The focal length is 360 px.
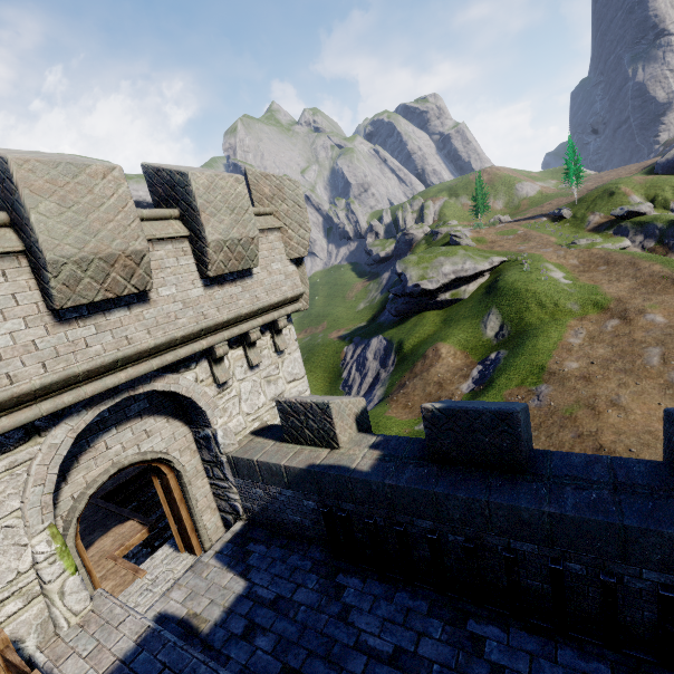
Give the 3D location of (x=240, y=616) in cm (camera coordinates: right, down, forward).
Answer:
(-154, 446, 568)

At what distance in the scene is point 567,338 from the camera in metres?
30.2

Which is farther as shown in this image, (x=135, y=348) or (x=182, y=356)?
(x=182, y=356)

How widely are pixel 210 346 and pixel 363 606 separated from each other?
5.07 metres

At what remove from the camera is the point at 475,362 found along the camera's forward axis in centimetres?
3499

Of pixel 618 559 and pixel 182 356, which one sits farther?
pixel 182 356

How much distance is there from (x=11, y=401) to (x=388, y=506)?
208 inches

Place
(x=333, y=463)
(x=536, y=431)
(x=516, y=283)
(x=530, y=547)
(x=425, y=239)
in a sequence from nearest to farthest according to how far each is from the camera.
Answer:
(x=530, y=547), (x=333, y=463), (x=536, y=431), (x=516, y=283), (x=425, y=239)

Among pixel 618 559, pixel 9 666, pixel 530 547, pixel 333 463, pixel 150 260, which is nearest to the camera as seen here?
pixel 9 666

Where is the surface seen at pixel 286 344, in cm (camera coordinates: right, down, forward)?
(-131, 18, 915)

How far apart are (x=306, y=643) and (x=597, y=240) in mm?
53103

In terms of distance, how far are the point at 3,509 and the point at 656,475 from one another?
27.1ft

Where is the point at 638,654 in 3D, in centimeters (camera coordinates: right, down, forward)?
(345, 363, 413)

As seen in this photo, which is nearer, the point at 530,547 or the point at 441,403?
the point at 530,547

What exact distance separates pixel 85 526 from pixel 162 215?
8948 millimetres

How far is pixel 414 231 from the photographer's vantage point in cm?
6813

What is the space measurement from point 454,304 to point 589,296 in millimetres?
14576

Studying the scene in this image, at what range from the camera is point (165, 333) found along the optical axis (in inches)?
239

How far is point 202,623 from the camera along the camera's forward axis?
5715 mm

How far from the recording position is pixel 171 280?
20.4 ft

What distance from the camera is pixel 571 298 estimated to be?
3439cm

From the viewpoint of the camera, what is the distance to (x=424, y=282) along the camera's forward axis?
4452 centimetres

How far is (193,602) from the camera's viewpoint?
612 cm
